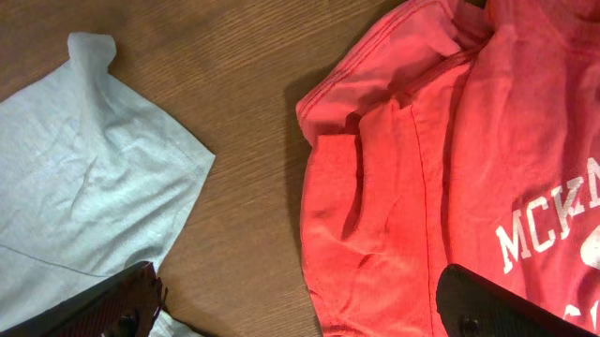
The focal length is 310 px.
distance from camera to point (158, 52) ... 244 millimeters
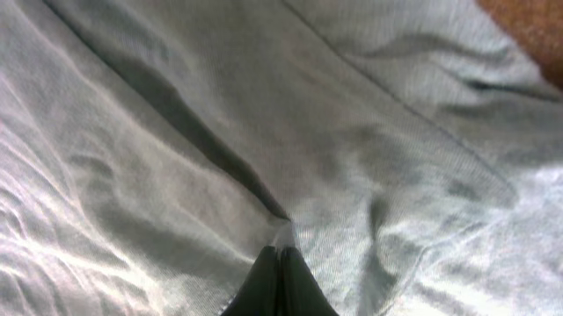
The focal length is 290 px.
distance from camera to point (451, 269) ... 94 millimeters
